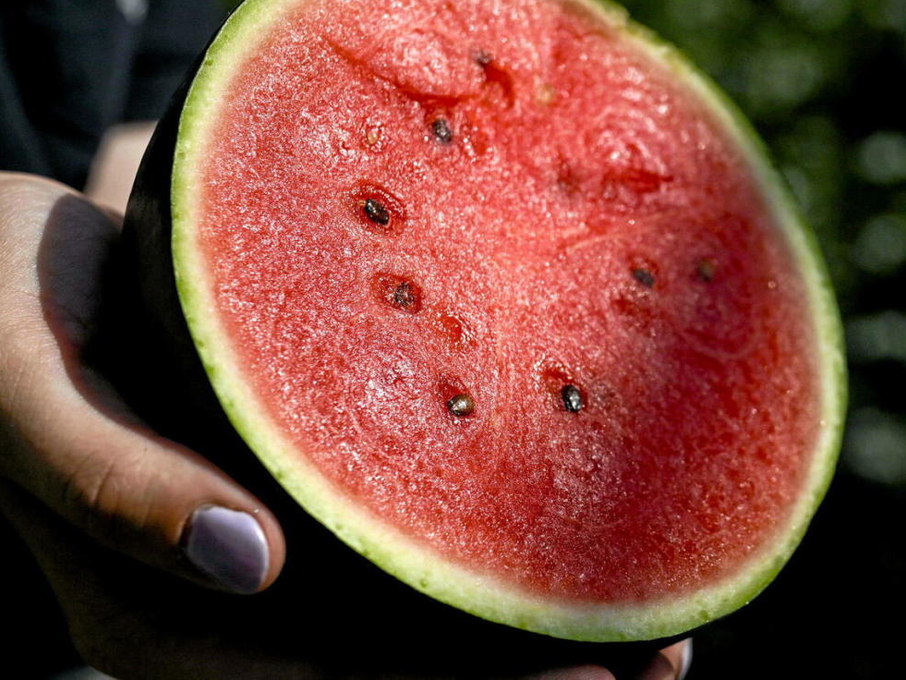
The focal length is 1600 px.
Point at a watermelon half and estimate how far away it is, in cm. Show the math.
Position in the image: (500, 290)
Edges: (235, 15), (769, 576)
Size in pixels = √((769 − 235)² + (576 − 15)²) = 775 px
Actual size ≈ 14.0 cm
Depth = focal length × actual size ÷ size in pixels = 1600 × 14.0 ÷ 775 = 28.9 cm
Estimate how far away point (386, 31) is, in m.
0.300
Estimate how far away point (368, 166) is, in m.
0.287
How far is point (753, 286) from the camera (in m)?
0.325
